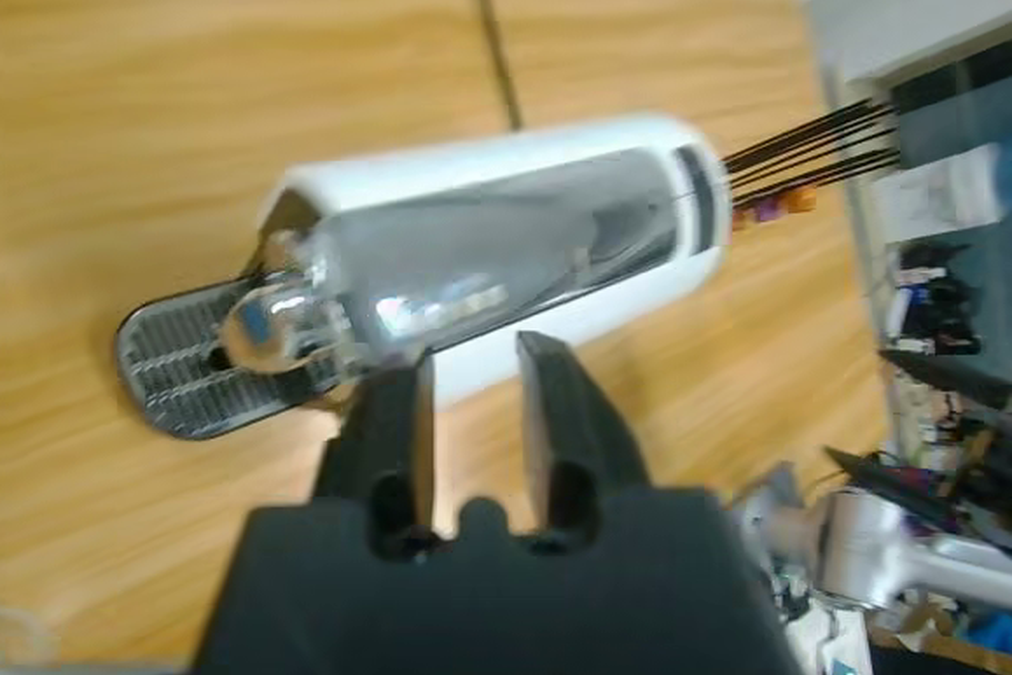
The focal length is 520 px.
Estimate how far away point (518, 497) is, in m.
0.450
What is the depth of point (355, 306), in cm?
16.2
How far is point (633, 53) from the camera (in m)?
0.532
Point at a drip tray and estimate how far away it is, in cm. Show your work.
Location: (179, 375)
Edge pixels: (195, 290), (246, 424)
Span in pixels = sqrt((246 - 195)^2 + (424 - 290)^2) = 143 px
Physical span: about 8.3 cm
Distance = focal length * physical span / span in pixels = 520 * 8.3 / 143 = 30.2 cm
